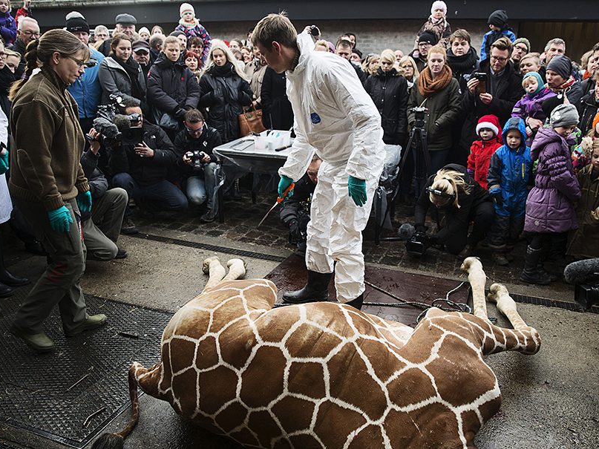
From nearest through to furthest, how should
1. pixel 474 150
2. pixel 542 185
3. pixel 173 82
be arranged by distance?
pixel 542 185 < pixel 474 150 < pixel 173 82

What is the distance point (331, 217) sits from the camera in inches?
153

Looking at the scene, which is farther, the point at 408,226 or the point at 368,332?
the point at 408,226

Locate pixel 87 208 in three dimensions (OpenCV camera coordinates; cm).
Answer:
(-171, -13, 402)

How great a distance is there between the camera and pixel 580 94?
213 inches

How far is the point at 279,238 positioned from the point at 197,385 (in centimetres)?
351

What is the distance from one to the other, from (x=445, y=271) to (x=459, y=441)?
2.98m

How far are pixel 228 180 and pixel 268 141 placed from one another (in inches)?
29.6

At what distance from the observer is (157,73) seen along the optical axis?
6761 mm

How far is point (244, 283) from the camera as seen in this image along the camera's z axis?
2915 millimetres

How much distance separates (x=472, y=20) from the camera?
35.0 ft

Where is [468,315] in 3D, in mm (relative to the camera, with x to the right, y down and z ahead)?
(982, 525, 2750)

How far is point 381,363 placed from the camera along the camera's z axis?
217 centimetres

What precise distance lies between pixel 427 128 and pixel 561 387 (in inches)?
160

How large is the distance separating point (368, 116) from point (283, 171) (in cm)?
113

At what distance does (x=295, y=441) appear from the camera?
2.19m

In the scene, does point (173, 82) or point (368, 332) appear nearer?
point (368, 332)

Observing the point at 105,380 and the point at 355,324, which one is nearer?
the point at 355,324

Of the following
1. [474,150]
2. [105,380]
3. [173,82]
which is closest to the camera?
[105,380]

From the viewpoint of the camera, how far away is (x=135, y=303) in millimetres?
4317

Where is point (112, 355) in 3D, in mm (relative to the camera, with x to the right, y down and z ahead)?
(-1354, 954, 3593)

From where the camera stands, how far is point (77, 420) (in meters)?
2.97

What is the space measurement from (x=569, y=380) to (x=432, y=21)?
22.7 feet
